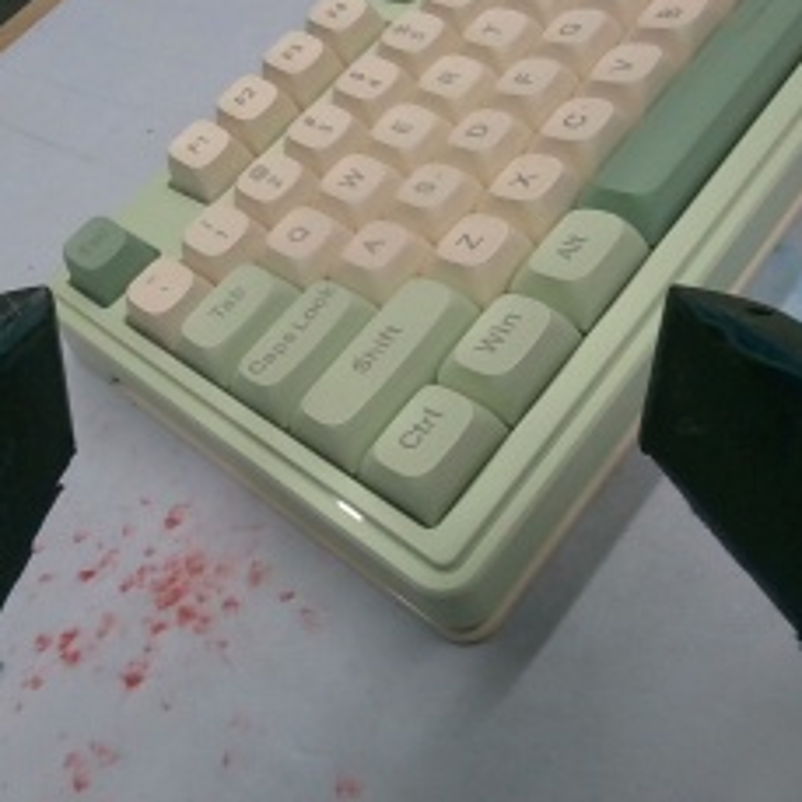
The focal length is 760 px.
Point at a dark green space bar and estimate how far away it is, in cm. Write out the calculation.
Pixel: (667, 159)
Endpoints: (695, 59), (759, 109)
Apparent size = √((759 − 695)² + (109 − 59)²) = 81 px
Physical size ≈ 1.7 cm
Distance from the camera = focal length × physical size ÷ apparent size = 760 × 1.7 ÷ 81 = 16.0 cm
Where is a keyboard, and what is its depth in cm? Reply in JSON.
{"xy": [523, 145], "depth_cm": 16.9}
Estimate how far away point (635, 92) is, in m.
0.161
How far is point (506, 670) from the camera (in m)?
0.132
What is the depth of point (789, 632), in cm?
12.0
